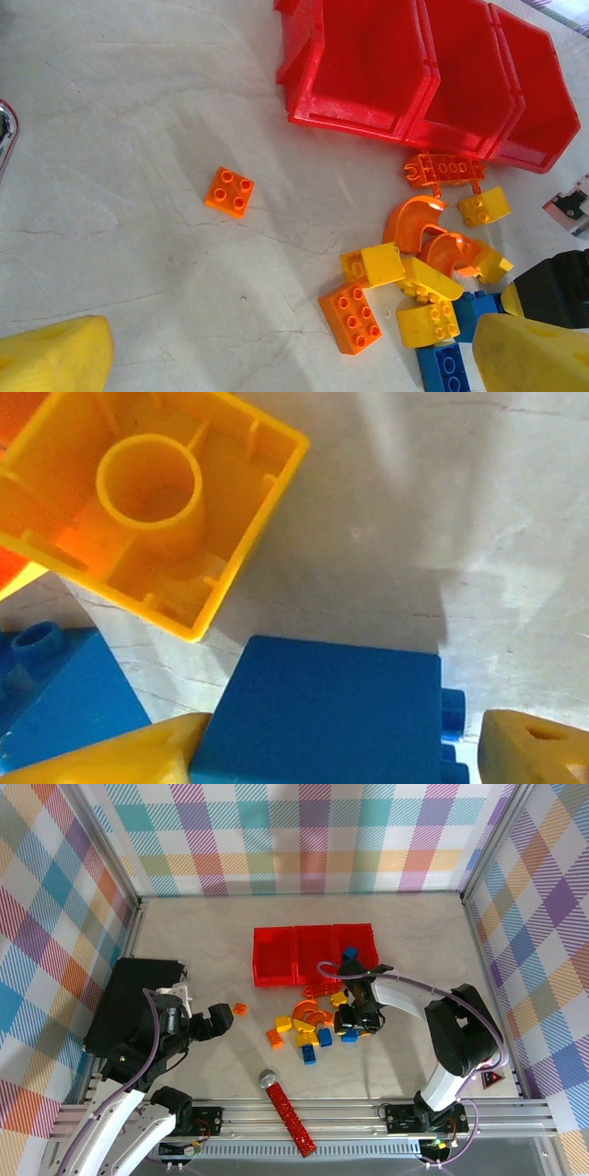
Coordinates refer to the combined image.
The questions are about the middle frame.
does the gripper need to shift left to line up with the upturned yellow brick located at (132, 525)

yep

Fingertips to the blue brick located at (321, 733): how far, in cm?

1.6

